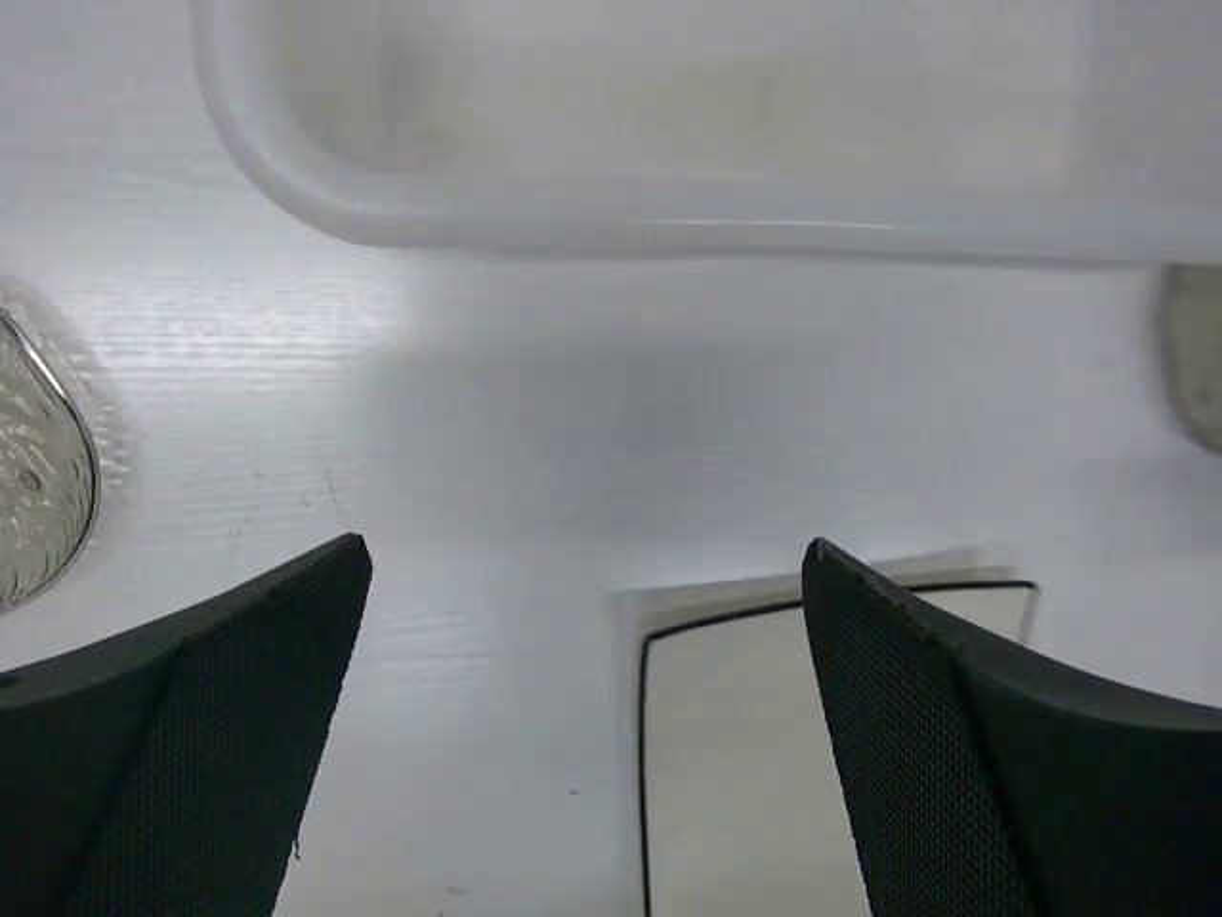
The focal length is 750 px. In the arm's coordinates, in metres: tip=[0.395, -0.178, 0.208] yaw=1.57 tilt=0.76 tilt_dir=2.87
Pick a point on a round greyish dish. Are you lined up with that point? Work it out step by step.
Round greyish dish: pixel (48, 457)
Where the gripper would land if lowered vertically: (493, 437)
Error right in the image ≈ -0.178 m
Error up in the image ≈ -0.004 m
Image right, in the arm's axes = (cos(yaw), sin(yaw)) = (cos(1.57), sin(1.57)) = (0.001, 1.000)
Image up, in the arm's axes = (-sin(yaw), cos(yaw)) = (-1.000, 0.001)
Move = error right × image right + error up × image up = -0.178 × (0.001, 1.000) + (-0.004) × (-1.000, 0.001) = (0.004, -0.178) m
Goal = tip + move = (0.395, -0.178) + (0.004, -0.178) = (0.399, -0.356) m
Distance to move = √(0.004² + (-0.178)²) = 0.178 m
Lined up (within 0.02 m)? 0.178 ≥ 0.02, so no
